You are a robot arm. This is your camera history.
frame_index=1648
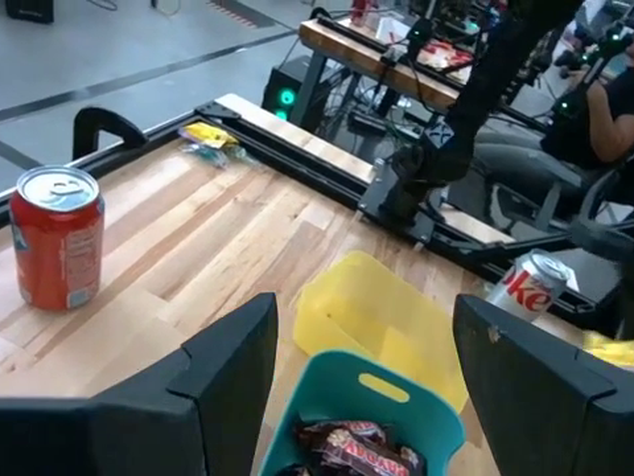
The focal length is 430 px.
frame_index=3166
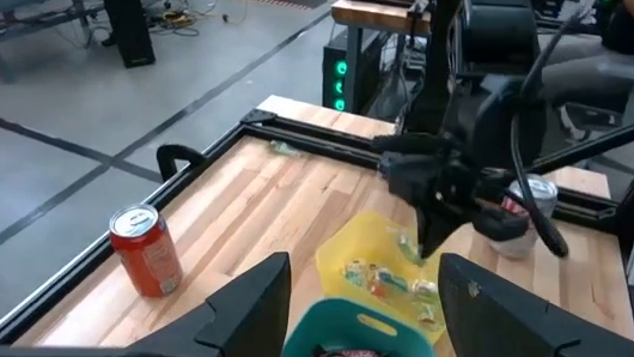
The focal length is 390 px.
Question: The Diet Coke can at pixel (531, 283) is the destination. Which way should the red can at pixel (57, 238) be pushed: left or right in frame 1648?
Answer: right

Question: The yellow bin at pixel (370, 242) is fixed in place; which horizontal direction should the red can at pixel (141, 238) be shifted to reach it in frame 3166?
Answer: right

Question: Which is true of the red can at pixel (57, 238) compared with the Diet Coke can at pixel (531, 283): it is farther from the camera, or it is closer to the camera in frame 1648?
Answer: closer

